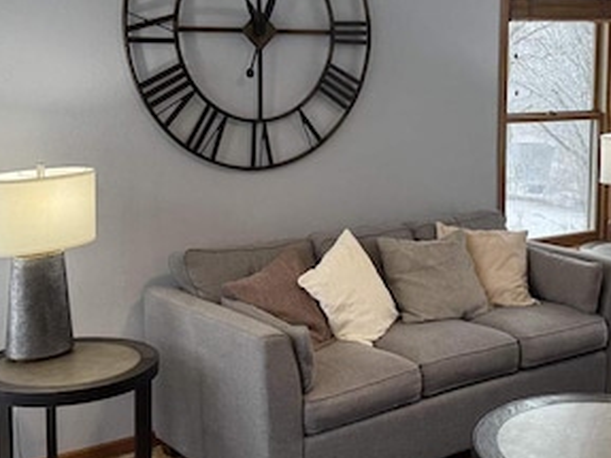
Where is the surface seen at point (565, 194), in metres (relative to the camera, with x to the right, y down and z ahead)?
(1.53, -0.20, 5.44)

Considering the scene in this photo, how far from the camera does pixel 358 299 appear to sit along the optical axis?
3881mm

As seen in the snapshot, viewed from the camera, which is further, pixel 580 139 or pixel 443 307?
pixel 580 139

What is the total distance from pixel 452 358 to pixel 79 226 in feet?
4.86

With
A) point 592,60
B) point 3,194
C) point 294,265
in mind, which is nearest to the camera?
point 3,194

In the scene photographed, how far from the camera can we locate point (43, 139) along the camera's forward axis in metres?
3.65

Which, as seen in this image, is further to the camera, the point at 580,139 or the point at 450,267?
the point at 580,139

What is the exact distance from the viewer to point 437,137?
186 inches

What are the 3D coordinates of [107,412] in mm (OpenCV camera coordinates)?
(-799, 740, 3984)

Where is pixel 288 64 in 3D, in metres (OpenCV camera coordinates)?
(-0.07, -0.73, 4.19)

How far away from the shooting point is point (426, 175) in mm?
4722

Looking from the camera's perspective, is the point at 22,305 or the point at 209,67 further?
the point at 209,67

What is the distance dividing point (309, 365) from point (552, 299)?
156 cm

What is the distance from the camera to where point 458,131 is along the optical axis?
4800 millimetres

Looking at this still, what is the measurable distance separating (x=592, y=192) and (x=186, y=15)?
9.42 ft

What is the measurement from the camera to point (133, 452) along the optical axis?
4055 mm

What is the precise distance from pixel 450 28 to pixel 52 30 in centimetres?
201

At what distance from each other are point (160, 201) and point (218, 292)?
0.47m

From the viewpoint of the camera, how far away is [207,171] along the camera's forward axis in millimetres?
4044

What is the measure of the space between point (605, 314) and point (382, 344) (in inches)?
44.8

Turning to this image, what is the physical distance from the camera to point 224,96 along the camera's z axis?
4034 mm

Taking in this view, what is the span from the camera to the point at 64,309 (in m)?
3.34

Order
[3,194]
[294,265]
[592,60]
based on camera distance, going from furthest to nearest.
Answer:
[592,60] > [294,265] > [3,194]
